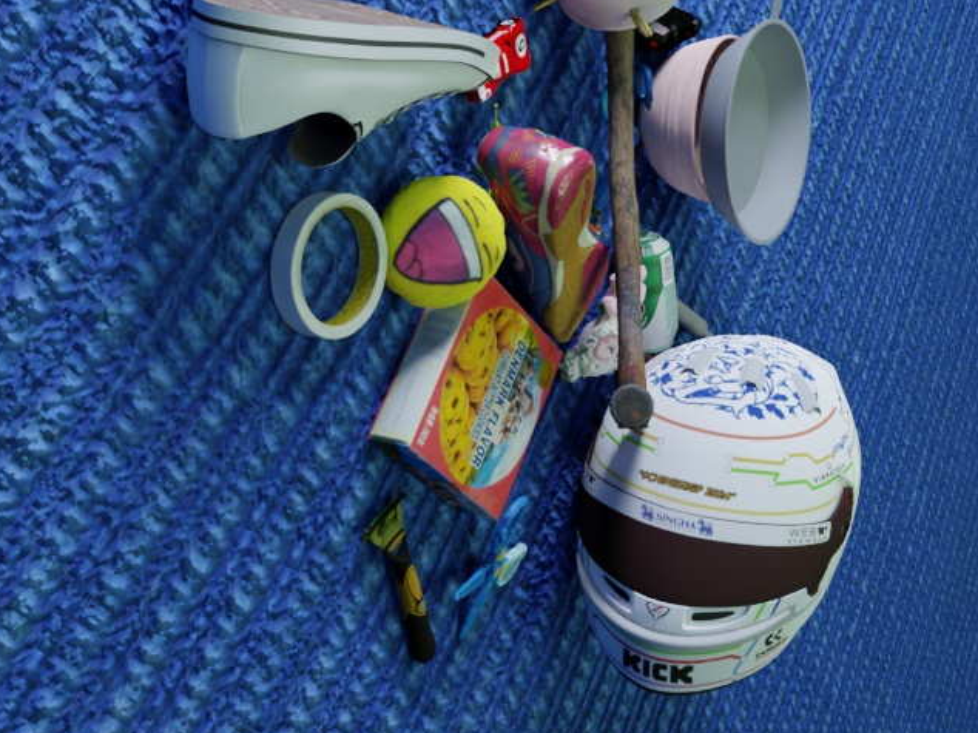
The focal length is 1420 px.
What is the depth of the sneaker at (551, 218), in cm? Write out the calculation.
Edges: (516, 126), (569, 342)
True size across the view ≈ 17.0 cm
Size in the image = √((569 - 516)² + (342 - 126)²) = 222 px
Distance from the camera = focal length · true size / size in the image = 1420 · 17.0 / 222 = 108.7 cm
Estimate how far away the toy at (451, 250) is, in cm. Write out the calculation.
Edges: (443, 175), (443, 308)
True size across the view ≈ 9.1 cm
Size in the image = 308 - 175 = 133 px
Distance from the camera = focal length · true size / size in the image = 1420 · 9.1 / 133 = 97.2 cm
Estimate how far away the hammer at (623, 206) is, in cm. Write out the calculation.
Edges: (626, 29), (631, 428)
True size across the view ≈ 31.3 cm
Size in the image = √((631 - 626)² + (428 - 29)²) = 399 px
Distance from the camera = focal length · true size / size in the image = 1420 · 31.3 / 399 = 111.4 cm
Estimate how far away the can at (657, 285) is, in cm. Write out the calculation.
Edges: (656, 232), (657, 353)
True size across the view ≈ 10.7 cm
Size in the image = √((657 - 656)² + (353 - 232)²) = 121 px
Distance from the camera = focal length · true size / size in the image = 1420 · 10.7 / 121 = 125.6 cm
